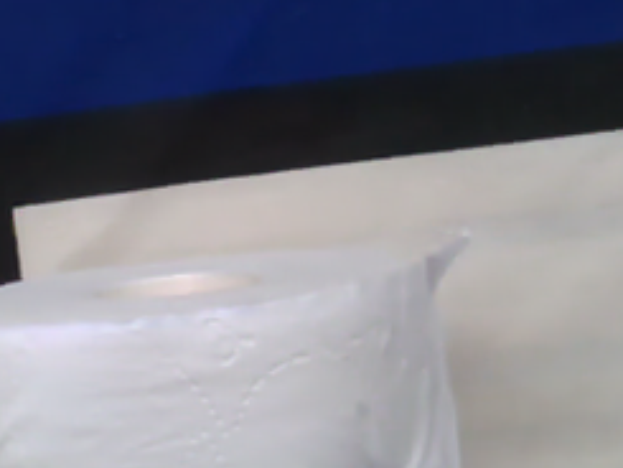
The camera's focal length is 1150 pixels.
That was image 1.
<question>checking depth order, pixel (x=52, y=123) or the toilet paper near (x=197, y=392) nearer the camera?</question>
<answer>It looks like the toilet paper near (x=197, y=392) is nearer.</answer>
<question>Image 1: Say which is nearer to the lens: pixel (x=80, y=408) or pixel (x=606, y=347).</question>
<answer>That would be pixel (x=80, y=408).</answer>
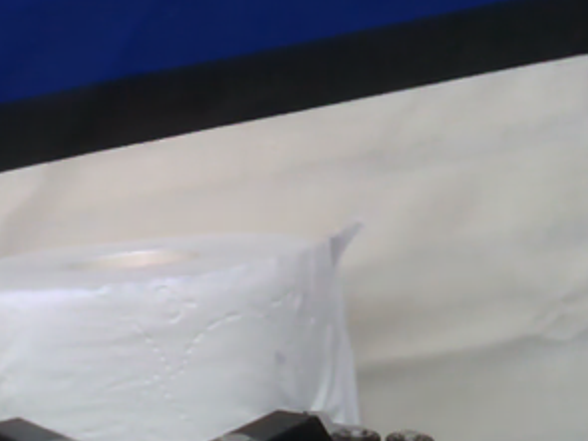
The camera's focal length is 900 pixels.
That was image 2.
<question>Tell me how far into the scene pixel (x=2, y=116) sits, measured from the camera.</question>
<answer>Roughly 326 mm from the viewpoint.</answer>
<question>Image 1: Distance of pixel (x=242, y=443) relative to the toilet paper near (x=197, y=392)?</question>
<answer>approx 13 mm</answer>
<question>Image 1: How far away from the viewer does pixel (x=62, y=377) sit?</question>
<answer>Somewhere near 217 mm.</answer>
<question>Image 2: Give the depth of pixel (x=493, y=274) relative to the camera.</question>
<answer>Depth: 362 mm.</answer>
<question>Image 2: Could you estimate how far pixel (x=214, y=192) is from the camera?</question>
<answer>About 342 mm from the camera.</answer>
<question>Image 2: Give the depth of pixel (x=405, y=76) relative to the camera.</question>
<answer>That's 352 mm.</answer>
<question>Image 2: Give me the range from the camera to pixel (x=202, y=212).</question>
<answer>The camera is 342 mm from pixel (x=202, y=212).</answer>
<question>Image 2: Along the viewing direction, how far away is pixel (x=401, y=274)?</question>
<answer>That's 356 mm.</answer>
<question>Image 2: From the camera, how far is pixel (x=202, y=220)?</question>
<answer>That's 342 mm.</answer>
